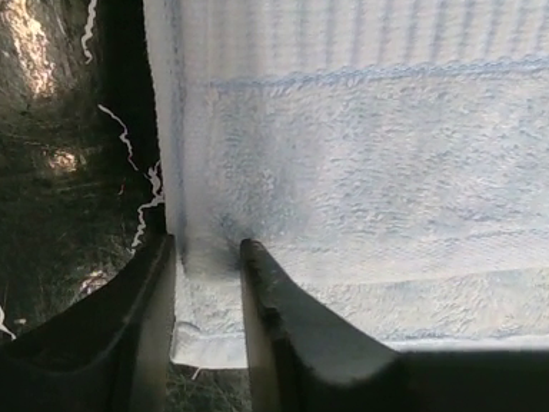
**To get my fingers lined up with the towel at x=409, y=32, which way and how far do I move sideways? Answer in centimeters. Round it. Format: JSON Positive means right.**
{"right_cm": 4}

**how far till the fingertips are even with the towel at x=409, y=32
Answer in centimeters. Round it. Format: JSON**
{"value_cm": 2}

